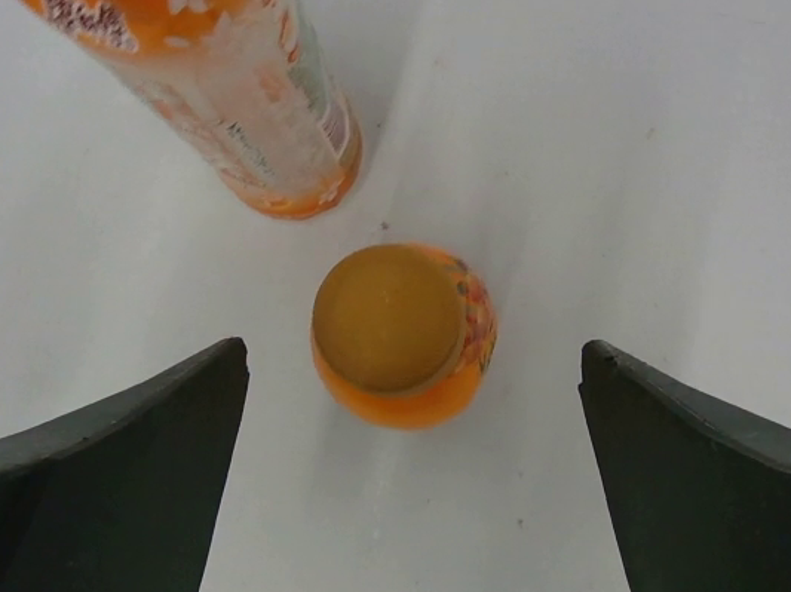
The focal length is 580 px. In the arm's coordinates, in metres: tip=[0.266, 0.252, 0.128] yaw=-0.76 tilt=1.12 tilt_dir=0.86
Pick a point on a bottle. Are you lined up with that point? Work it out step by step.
Bottle: pixel (404, 318)
Where the gripper would land if it went straight down: (411, 354)
Error right in the picture ~ -0.001 m
Error up in the picture ~ 0.009 m
Picture right, in the arm's axes = (cos(yaw), sin(yaw)) = (cos(-0.76), sin(-0.76)) = (0.725, -0.689)
Picture up, in the arm's axes = (-sin(yaw), cos(yaw)) = (0.689, 0.725)
Move = error right * picture right + error up * picture up = -0.001 * (0.725, -0.689) + 0.009 * (0.689, 0.725) = (0.005, 0.007) m
New position = tip + move = (0.266, 0.252) + (0.005, 0.007) = (0.271, 0.259) m
Distance to move = sqrt(0.005**2 + 0.007**2) = 0.009 m
Lined up (within 0.02 m)? 0.009 < 0.02, so yes
